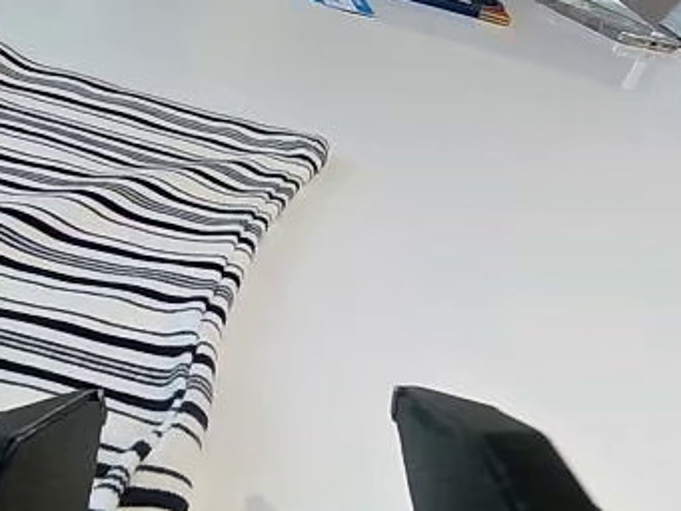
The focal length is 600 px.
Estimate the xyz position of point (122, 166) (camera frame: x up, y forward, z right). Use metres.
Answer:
(0.034, 0.232, -0.083)

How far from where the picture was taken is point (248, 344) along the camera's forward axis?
0.169m

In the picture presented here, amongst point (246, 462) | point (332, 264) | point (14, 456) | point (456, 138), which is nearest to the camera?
point (14, 456)

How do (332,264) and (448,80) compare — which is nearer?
(332,264)

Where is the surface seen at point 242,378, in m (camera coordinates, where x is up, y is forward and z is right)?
(-0.032, 0.156, -0.026)

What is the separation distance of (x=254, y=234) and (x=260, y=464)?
100 mm

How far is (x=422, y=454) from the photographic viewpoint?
0.299ft

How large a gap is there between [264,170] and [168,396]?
138 mm

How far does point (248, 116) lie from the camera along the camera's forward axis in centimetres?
30.5

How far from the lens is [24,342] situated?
144 millimetres

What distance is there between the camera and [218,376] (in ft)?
0.504

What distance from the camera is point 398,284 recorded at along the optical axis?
22.0 centimetres

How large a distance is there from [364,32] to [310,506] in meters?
0.429

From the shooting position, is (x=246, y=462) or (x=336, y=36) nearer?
(x=246, y=462)

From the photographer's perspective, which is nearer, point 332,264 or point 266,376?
point 266,376

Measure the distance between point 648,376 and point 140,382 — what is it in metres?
0.169

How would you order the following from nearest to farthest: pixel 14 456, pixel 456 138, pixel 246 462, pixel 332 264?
pixel 14 456 → pixel 246 462 → pixel 332 264 → pixel 456 138

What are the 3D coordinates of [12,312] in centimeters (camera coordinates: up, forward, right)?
(-1.4, 15.2, -8.7)

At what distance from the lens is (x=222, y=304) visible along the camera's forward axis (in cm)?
17.8

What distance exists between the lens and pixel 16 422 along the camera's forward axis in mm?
71

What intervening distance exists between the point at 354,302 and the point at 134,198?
0.087 meters

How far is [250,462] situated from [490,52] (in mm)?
486

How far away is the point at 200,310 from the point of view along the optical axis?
0.173 meters
